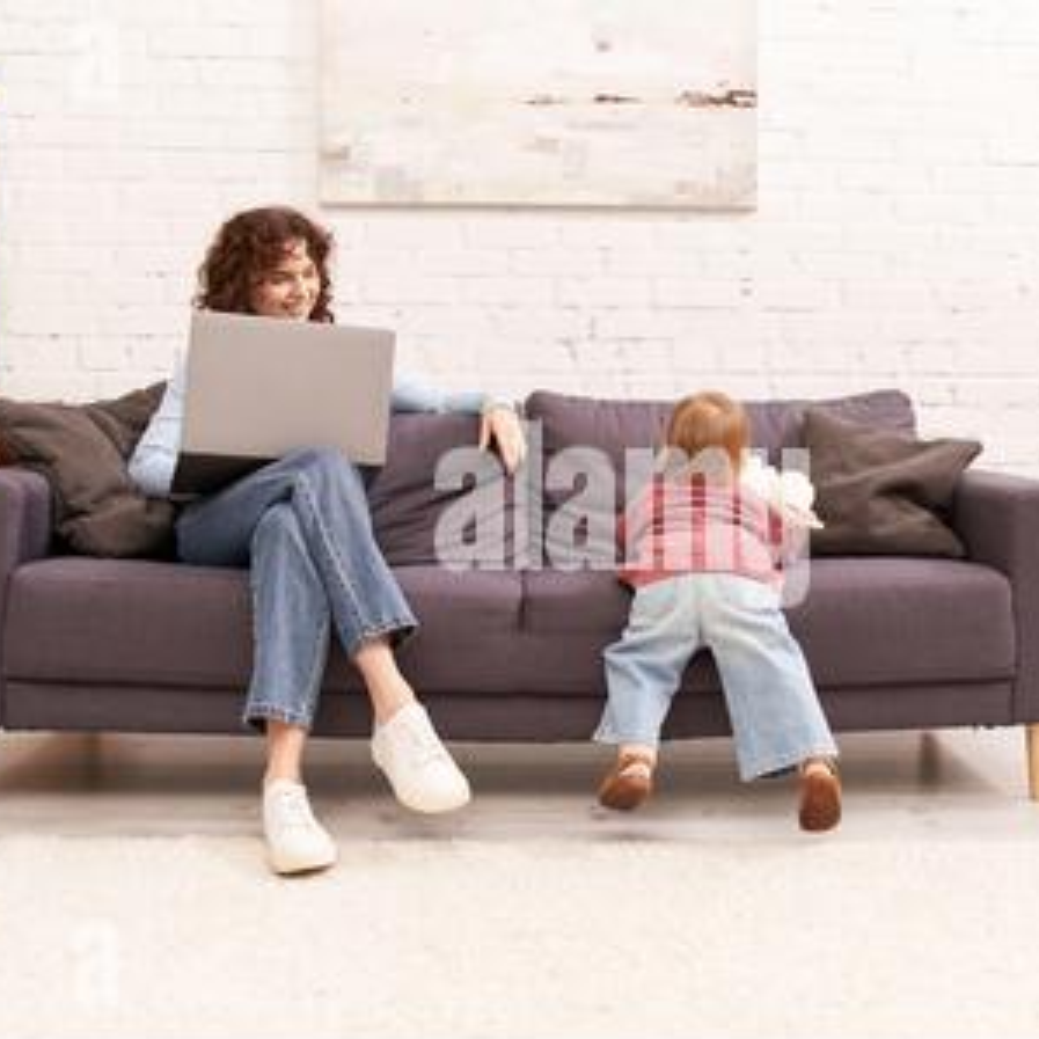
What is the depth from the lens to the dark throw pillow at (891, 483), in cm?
301.6
